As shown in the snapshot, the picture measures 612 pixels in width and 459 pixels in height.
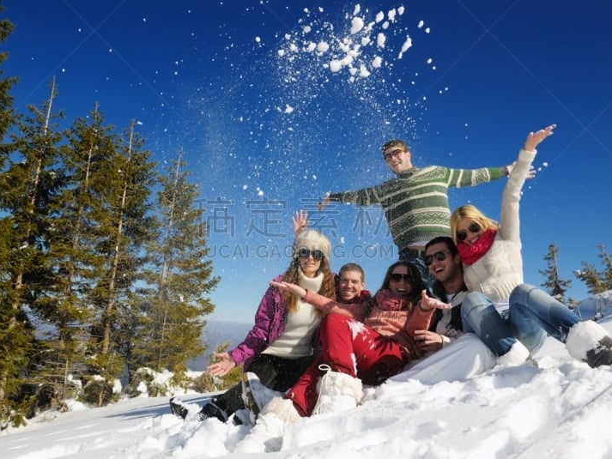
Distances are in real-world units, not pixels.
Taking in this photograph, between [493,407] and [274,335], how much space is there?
1926mm

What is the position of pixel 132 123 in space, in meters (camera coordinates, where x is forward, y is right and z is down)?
(18.29, -8.39, -5.11)

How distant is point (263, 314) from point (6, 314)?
1051cm

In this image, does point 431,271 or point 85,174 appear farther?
point 85,174

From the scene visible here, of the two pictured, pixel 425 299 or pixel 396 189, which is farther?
pixel 396 189

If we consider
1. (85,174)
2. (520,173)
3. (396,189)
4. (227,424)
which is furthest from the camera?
(85,174)

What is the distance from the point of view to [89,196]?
45.5ft

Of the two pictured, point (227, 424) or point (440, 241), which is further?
point (440, 241)

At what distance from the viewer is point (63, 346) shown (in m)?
12.1

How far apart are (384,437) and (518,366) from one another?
1262mm

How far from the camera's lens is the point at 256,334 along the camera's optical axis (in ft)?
11.0

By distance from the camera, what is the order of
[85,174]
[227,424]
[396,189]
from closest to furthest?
[227,424], [396,189], [85,174]

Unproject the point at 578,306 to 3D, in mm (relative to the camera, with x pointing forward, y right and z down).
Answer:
(10410, 7196, 2039)

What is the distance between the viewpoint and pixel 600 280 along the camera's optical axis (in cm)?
2707

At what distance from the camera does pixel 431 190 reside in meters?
4.27

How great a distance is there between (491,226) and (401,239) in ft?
4.06

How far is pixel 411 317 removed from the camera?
10.2ft

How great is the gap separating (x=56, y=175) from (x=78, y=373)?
23.8 ft

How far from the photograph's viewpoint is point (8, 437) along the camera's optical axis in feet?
18.9

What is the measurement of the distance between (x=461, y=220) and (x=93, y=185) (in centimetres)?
1443

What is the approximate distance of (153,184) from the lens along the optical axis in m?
18.3

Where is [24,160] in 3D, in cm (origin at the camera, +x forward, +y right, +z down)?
(1277, -960, -234)

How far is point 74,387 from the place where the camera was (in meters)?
12.3
